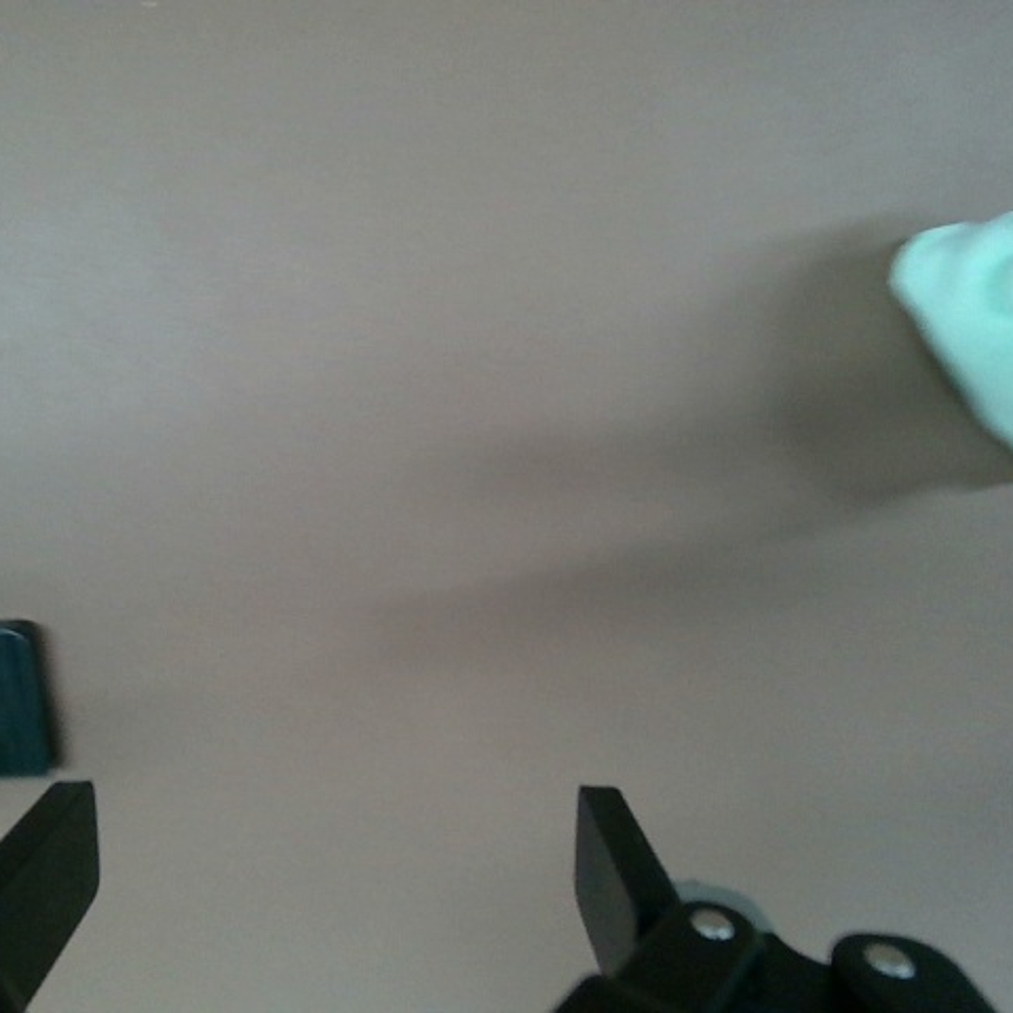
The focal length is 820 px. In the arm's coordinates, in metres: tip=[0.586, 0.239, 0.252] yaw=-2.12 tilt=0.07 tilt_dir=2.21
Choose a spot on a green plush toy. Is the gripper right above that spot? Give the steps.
Green plush toy: at (980, 285)
Going straight down, the gripper lands at: (384, 539)
Offset right in the image ~ 0.233 m
Offset up in the image ~ 0.115 m
Image right, in the arm's axes = (cos(yaw), sin(yaw)) = (cos(-2.12), sin(-2.12)) = (-0.522, -0.853)
Image up, in the arm's axes = (-sin(yaw), cos(yaw)) = (0.853, -0.522)
Move = offset right * image right + offset up * image up = 0.233 * (-0.522, -0.853) + 0.115 * (0.853, -0.522) = (-0.024, -0.259) m
New position = tip + move = (0.586, 0.239) + (-0.024, -0.259) = (0.562, -0.020) m
Distance to move = sqrt((-0.024)**2 + (-0.259)**2) = 0.260 m
Lined up (within 0.02 m)? 0.260 >= 0.02, so no
